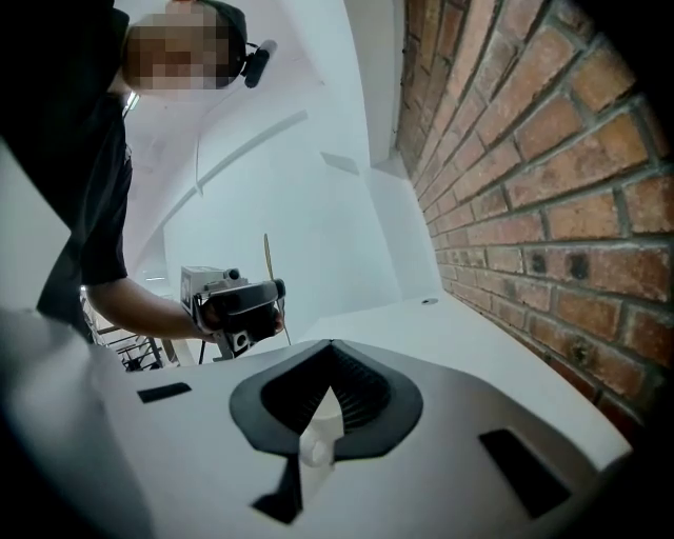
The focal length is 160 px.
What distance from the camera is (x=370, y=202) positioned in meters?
0.803

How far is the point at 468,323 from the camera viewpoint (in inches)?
13.13

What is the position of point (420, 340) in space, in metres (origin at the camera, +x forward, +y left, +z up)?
(0.361, -0.218, -0.194)

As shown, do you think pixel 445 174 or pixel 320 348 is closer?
pixel 320 348

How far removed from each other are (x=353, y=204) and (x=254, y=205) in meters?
0.719

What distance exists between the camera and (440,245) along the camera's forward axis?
0.549m

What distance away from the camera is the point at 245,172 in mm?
1049

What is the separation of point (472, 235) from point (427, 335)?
287 millimetres

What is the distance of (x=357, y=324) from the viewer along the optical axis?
1.959 ft

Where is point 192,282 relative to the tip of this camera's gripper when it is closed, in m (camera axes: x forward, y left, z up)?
(0.072, 0.197, 0.029)

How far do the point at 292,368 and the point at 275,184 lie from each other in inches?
45.56

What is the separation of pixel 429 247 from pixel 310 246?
630mm

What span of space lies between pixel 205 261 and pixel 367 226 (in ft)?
4.729

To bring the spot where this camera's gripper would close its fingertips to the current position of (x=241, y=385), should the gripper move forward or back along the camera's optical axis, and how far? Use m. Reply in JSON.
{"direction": "back", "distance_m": 0.057}

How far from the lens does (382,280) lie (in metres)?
0.800

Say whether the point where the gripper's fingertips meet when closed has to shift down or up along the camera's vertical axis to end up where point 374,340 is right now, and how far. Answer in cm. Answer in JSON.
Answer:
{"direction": "down", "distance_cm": 17.1}

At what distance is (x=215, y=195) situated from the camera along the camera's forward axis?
3.813 feet

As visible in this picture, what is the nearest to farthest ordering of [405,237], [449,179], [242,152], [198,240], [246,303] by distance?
1. [246,303]
2. [449,179]
3. [405,237]
4. [242,152]
5. [198,240]

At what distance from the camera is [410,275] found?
2.272 ft

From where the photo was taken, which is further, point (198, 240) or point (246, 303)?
point (198, 240)

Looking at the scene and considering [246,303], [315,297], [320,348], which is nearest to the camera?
[320,348]

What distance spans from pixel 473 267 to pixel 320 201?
805 mm

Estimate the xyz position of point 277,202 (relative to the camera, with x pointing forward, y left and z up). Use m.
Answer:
(0.973, 0.391, 0.418)

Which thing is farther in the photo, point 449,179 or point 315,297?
point 315,297

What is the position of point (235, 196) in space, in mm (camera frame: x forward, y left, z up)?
(1085, 810, 557)

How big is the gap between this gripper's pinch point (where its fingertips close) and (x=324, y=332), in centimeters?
55.5

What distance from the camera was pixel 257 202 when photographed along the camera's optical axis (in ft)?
3.348
